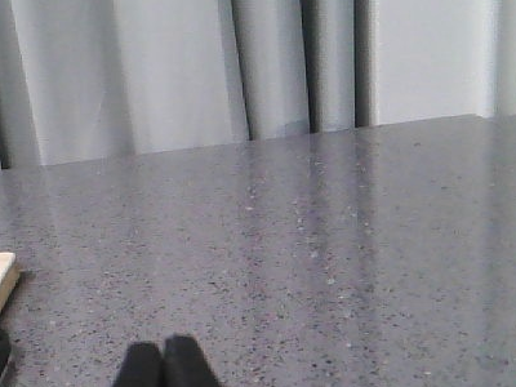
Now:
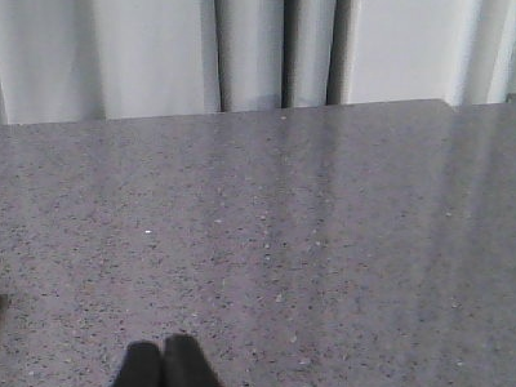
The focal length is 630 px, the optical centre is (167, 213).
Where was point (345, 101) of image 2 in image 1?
[374, 122]
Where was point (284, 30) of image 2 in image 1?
[305, 58]
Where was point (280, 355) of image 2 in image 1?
[318, 293]
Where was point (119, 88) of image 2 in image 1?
[148, 125]
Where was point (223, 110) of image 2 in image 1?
[252, 139]
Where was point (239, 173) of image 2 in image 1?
[269, 177]
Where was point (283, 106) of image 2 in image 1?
[311, 132]
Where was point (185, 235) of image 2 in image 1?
[214, 220]
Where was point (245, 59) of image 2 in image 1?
[269, 87]
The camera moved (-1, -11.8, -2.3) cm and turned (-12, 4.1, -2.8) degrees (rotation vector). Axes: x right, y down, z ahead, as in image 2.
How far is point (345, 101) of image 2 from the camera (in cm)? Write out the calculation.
Match in image 1: (374, 122)
Lens distortion: small
Without the rotation = (374, 122) rotated by (12, -4.1, 2.8) degrees = (342, -6)
Shift in y = -6 - 101 = -107 px
Pixels from centre = -6 - 213 = -219 px
Depth = (focal length * move down - pixels from centre * move ahead) / shift = (630 * (-11.8) - (-219) * (-2.3)) / (-107) = (-7434 - 503.7) / (-107) = -7937.7 / (-107) = 74.2 cm
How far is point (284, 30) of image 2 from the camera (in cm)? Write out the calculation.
Match in image 1: (305, 58)
Lens distortion: small
Without the rotation = (305, 58) rotated by (12, -4.1, 2.8) degrees = (278, -82)
Shift in y = -82 - 30 = -112 px
Pixels from centre = -82 - 213 = -295 px
Depth = (focal length * move down - pixels from centre * move ahead) / shift = (630 * (-11.8) - (-295) * (-2.3)) / (-112) = (-7434 - 678.5) / (-112) = -8112.5 / (-112) = 72.4 cm
